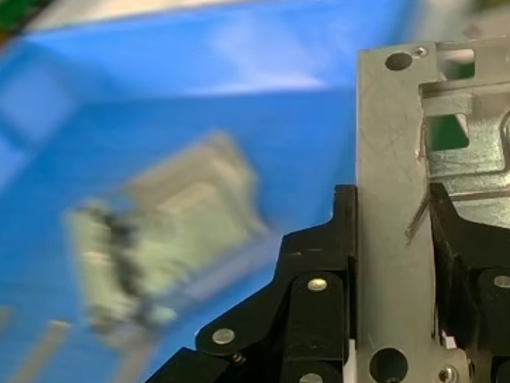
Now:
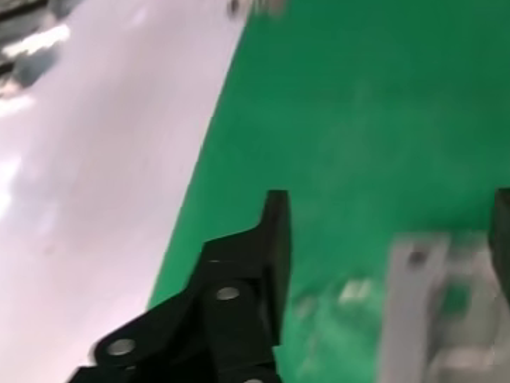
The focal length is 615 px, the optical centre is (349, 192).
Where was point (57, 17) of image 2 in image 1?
hidden
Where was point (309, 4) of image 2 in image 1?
out of view
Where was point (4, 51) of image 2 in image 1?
hidden
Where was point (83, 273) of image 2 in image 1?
out of view
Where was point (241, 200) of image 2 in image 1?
out of view
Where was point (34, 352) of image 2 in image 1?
out of view
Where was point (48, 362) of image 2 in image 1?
out of view
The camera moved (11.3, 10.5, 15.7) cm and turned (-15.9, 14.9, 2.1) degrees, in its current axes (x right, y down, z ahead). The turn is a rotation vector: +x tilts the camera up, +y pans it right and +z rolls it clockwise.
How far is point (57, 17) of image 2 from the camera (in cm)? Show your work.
Same point in image 1: hidden, so can't triangulate
Estimated depth ~ 60.6 cm
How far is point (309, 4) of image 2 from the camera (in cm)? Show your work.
Same point in image 1: out of view, so can't triangulate
Estimated depth ~ 36.7 cm
